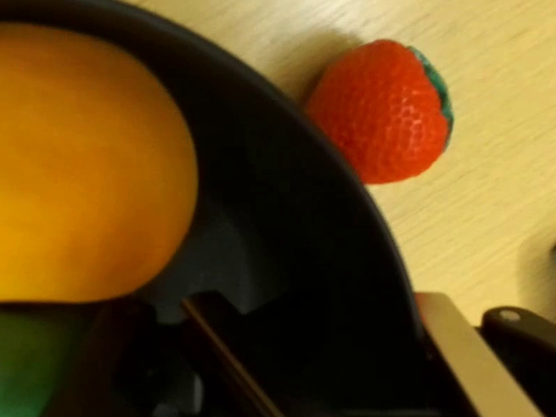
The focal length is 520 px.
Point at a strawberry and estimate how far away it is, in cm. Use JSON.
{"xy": [377, 106], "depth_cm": 14.9}
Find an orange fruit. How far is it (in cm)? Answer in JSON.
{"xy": [13, 162], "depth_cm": 9.8}
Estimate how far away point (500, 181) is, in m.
0.23
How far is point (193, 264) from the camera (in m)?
0.19
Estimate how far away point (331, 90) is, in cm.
15.8
